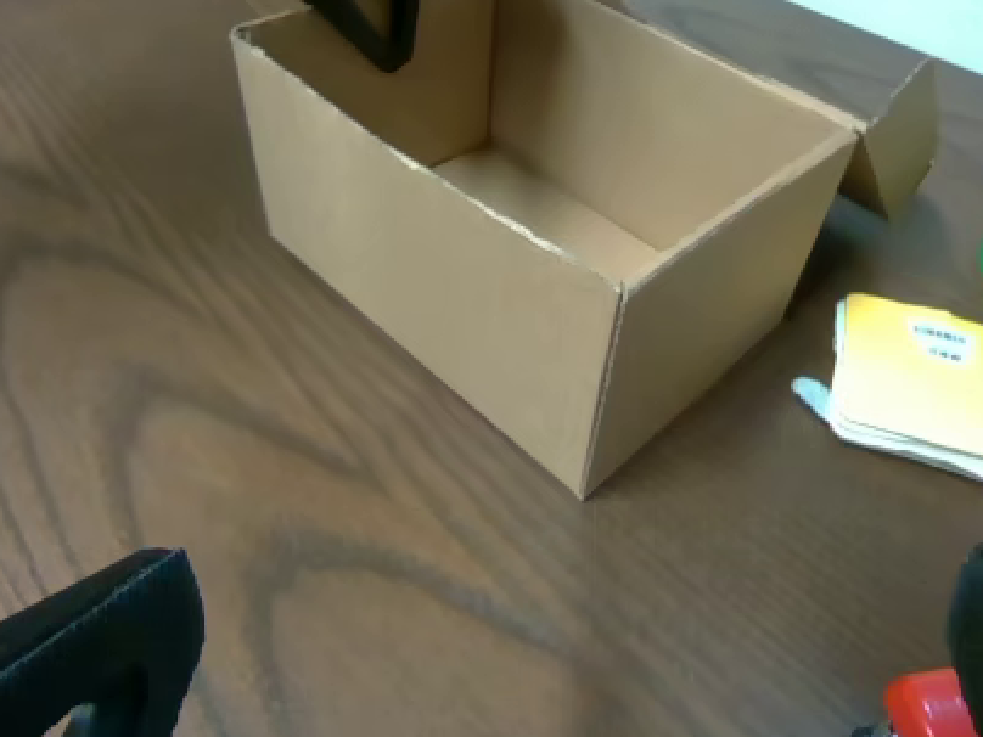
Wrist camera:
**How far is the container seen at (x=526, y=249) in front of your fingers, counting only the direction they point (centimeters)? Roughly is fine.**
15

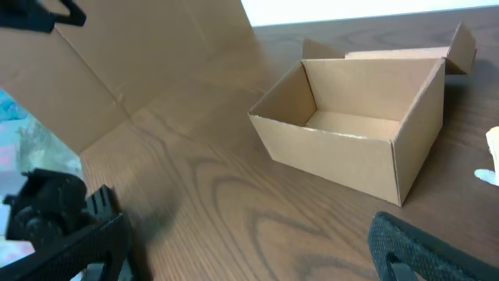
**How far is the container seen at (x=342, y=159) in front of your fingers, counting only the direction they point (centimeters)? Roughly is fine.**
17

